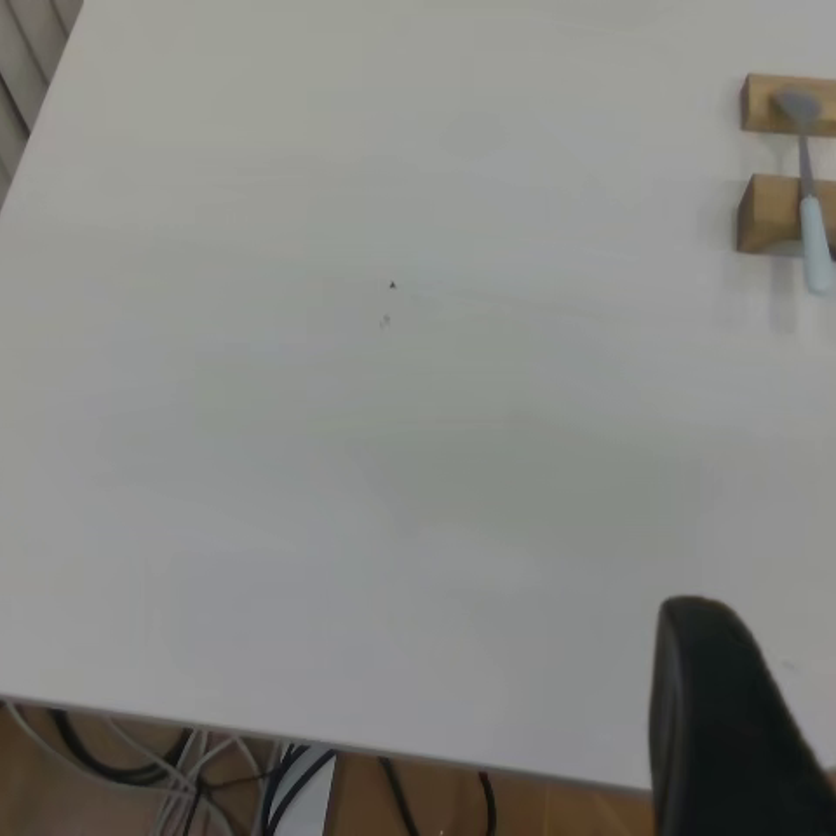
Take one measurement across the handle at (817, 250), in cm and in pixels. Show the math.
Actual span ≈ 5.0 cm
Endpoints: (813, 197), (821, 294)
Apparent span = sqrt((821 - 813)^2 + (294 - 197)^2) = 97 px
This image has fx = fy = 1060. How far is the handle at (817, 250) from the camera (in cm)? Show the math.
Distance = focal length * actual span / apparent span = 1060 * 5.0 / 97 = 54.6 cm
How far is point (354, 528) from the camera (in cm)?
49.9
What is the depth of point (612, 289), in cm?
55.5
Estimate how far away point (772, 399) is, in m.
0.52
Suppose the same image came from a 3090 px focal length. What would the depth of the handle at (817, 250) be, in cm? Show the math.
Distance = focal length * actual span / apparent span = 3090 * 5.0 / 97 = 159.3 cm
